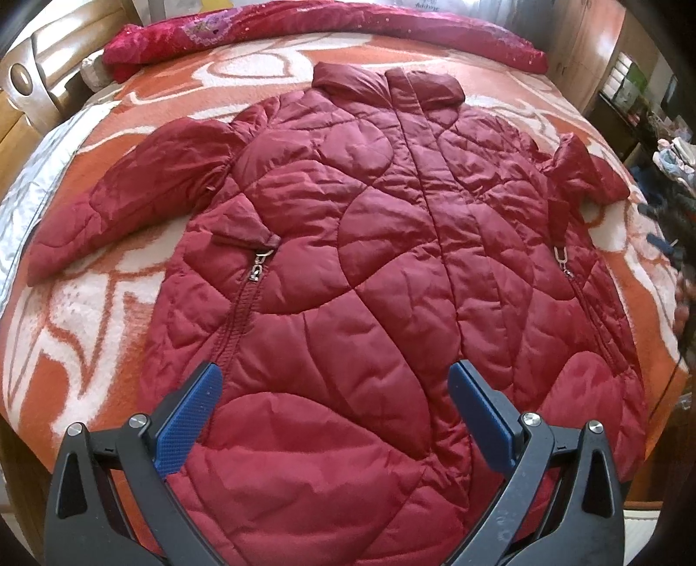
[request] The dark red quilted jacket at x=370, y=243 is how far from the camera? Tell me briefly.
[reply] Close to 20.9 cm.
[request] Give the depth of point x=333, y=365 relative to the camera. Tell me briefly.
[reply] 17.0 cm, roughly.
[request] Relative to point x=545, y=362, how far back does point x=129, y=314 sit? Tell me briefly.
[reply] Something like 5.2 cm.
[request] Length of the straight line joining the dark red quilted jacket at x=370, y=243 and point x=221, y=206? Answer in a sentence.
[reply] I'd say 14.7 cm.
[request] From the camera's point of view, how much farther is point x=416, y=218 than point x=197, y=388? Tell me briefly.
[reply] 13.4 cm more distance.
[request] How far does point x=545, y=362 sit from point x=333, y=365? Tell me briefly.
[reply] About 17.4 cm.
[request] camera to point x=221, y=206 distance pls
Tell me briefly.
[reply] Roughly 23.5 cm.
